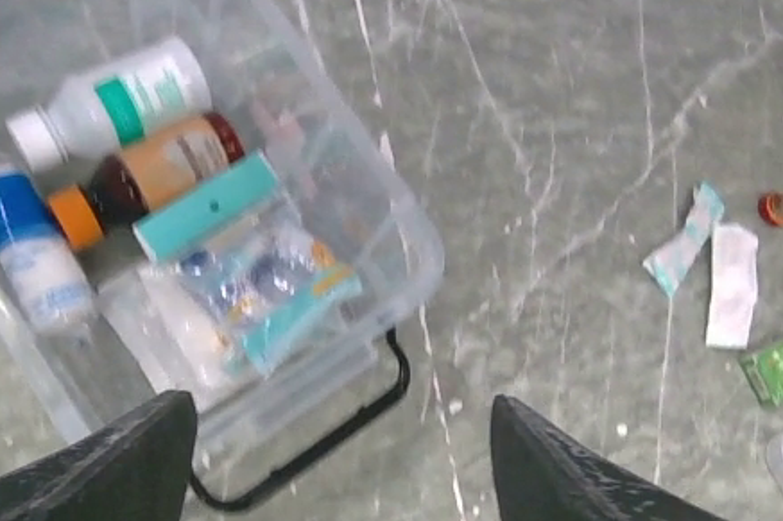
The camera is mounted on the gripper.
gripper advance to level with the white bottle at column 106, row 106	22.7 cm
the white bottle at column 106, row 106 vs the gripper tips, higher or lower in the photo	higher
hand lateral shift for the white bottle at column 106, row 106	13.6 cm left
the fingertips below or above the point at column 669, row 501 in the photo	above
